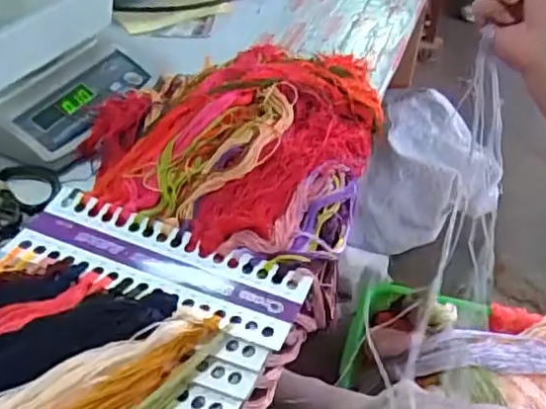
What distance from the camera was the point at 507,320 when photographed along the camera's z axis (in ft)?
3.591

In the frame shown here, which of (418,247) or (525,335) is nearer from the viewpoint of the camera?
(525,335)

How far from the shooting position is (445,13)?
2.371 meters

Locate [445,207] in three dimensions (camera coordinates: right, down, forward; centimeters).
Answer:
(34.8, 0.7, 121.7)

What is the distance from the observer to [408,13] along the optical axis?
91.0cm

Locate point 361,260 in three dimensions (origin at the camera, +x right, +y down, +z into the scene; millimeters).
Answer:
(174, 110, 1195)

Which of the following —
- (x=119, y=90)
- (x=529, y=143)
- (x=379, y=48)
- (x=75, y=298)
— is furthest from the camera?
(x=529, y=143)

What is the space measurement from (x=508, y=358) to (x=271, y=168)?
608mm

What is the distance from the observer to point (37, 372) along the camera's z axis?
1.379 feet

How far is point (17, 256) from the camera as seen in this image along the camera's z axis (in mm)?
507

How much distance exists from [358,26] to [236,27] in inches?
6.93

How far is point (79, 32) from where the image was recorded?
70.8 centimetres

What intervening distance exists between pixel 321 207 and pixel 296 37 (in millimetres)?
365

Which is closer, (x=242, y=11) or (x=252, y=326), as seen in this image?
(x=252, y=326)

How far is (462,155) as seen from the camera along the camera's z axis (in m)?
1.189

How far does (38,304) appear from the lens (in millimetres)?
461

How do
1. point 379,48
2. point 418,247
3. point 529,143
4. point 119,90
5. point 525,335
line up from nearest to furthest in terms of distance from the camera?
point 119,90 < point 379,48 < point 525,335 < point 418,247 < point 529,143

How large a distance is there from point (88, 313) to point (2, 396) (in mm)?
76

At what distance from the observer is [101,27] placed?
0.723m

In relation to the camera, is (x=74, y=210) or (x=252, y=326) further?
(x=74, y=210)

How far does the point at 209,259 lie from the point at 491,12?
1.053 feet

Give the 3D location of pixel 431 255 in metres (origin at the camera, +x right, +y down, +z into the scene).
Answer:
(0.362, 0.116, 1.378)

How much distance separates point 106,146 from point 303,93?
22.0cm
